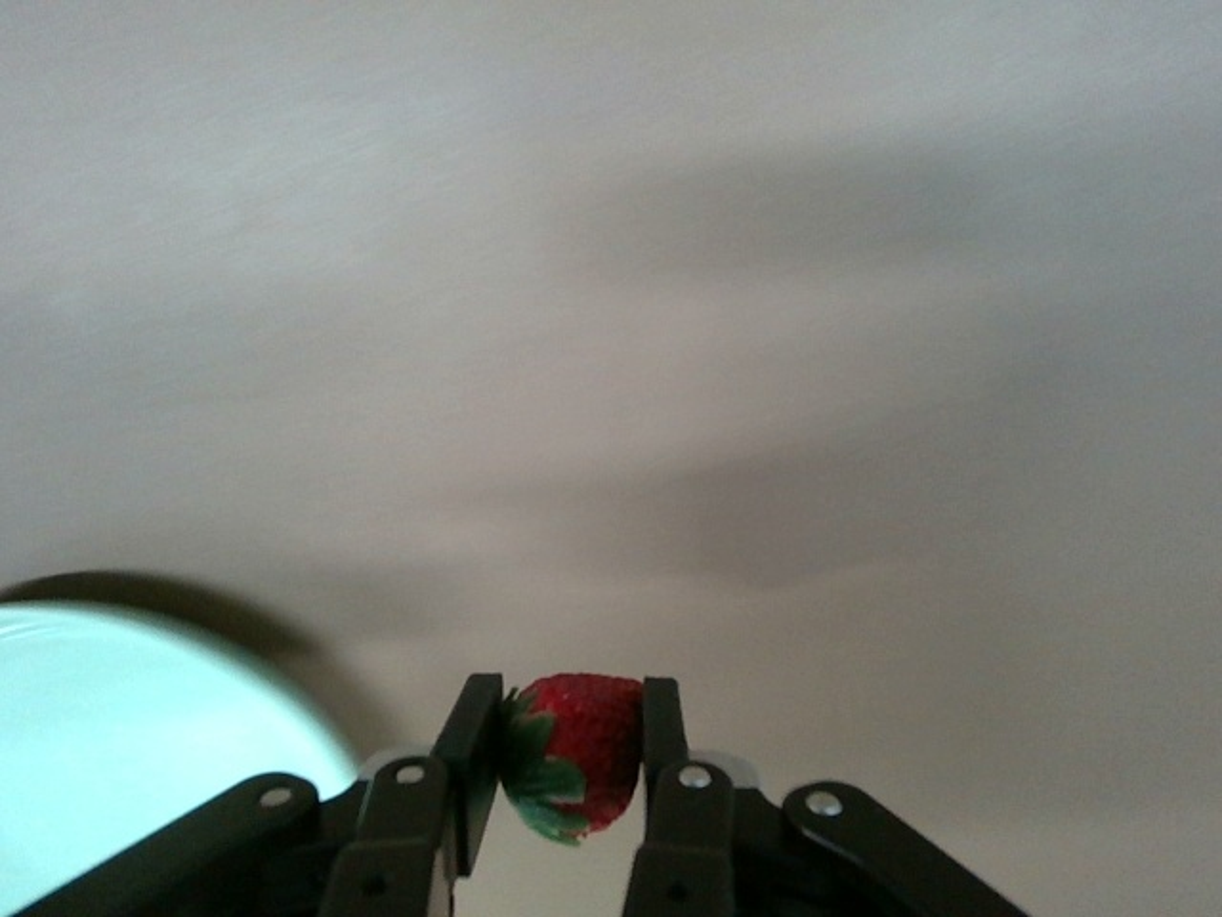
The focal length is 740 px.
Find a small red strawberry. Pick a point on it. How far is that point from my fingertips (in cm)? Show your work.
Where the fingertips would meet: pixel (570, 746), depth ≈ 16.4 cm
Small red strawberry: pixel (571, 747), depth ≈ 13.8 cm
Forward = object depth - fingertip depth = 13.8 - 16.4 = -2.6 cm
Right of the fingertips ≈ 0.2 cm
Down from the fingertips ≈ -1.0 cm
Distance = sqrt(forward^2 + right^2 + down^2) = sqrt((-2.6)^2 + 0.2^2 + (-1.0)^2) = 2.8 cm
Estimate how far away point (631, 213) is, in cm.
20.9
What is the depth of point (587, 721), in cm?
14.1
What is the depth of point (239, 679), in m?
0.240
